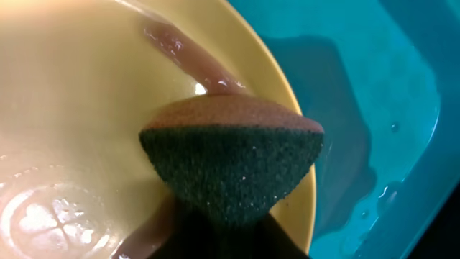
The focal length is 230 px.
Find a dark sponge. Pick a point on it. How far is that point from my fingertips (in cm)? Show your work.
Where the fingertips would meet: at (227, 214), depth ≈ 9.5 cm
Dark sponge: at (231, 167), depth ≈ 6.4 cm
Ahead = object depth - fingertip depth = 6.4 - 9.5 = -3.1 cm
Right of the fingertips ≈ 0.1 cm
Down from the fingertips ≈ -2.4 cm
Distance = √(ahead² + right² + down²) = √((-3.1)² + 0.1² + (-2.4)²) = 3.9 cm
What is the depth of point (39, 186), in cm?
8.1
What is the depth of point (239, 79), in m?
0.086
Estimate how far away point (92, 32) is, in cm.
7.5
